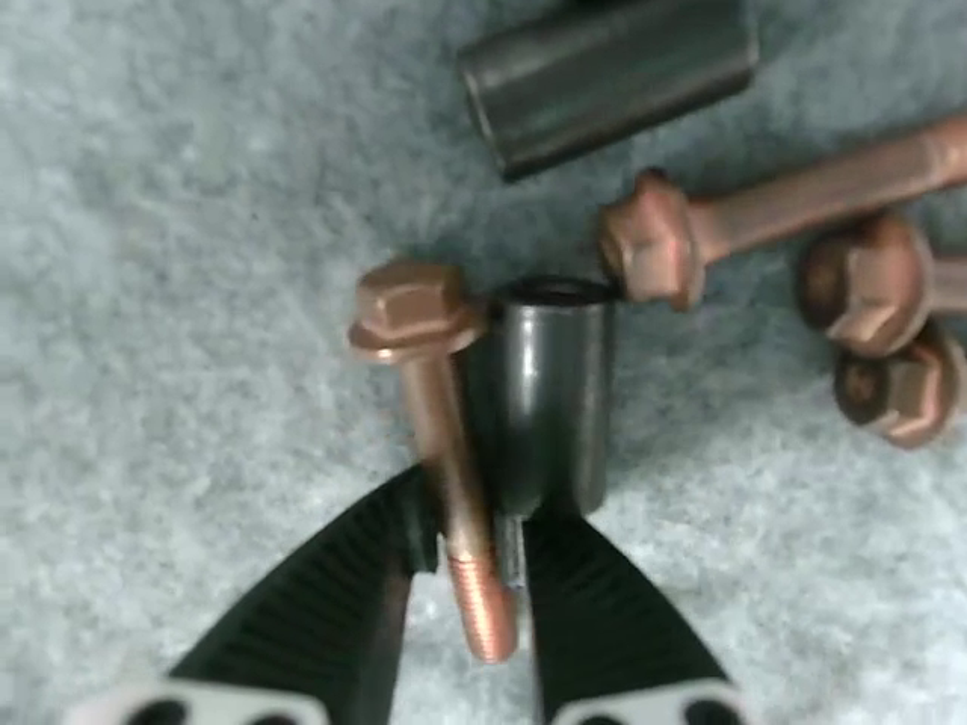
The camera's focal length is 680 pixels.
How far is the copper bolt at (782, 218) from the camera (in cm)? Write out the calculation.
Physical size ≈ 4.2 cm
Edge pixels: (601, 252), (925, 193)
Apparent size = sqrt((925 - 601)^2 + (252 - 193)^2) = 329 px
Distance = focal length * physical size / apparent size = 680 * 4.2 / 329 = 8.7 cm
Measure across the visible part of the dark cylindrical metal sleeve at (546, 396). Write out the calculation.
Physical size ≈ 1.7 cm
Edge pixels: (494, 394), (609, 399)
Apparent size = sqrt((609 - 494)^2 + (399 - 394)^2) = 115 px
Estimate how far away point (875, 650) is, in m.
0.121
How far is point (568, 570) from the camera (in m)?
0.097
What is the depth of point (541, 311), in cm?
9.0
